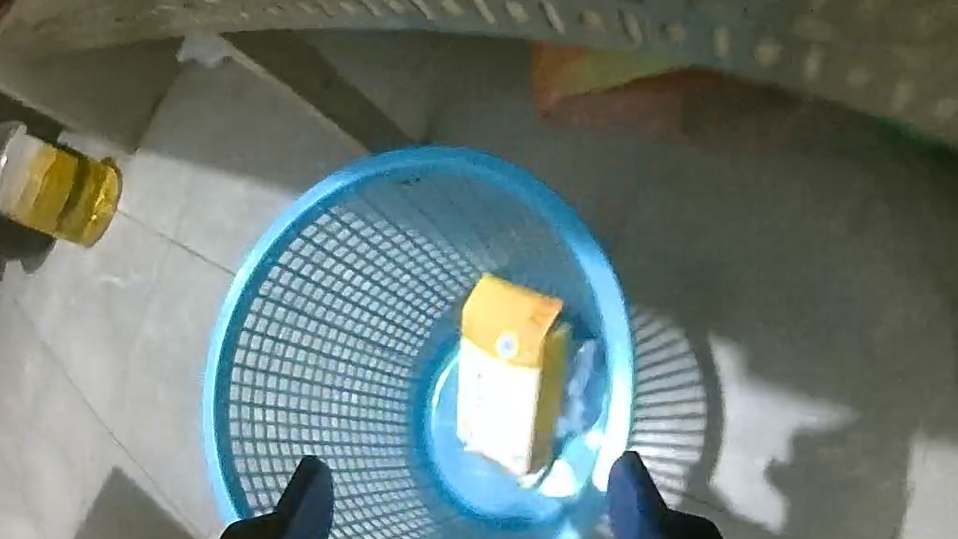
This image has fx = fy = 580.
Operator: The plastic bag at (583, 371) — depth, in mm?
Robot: 413 mm
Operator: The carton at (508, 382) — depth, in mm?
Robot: 401 mm
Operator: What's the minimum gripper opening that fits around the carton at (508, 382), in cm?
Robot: 7.8 cm
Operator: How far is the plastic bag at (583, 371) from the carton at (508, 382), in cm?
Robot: 5.7 cm
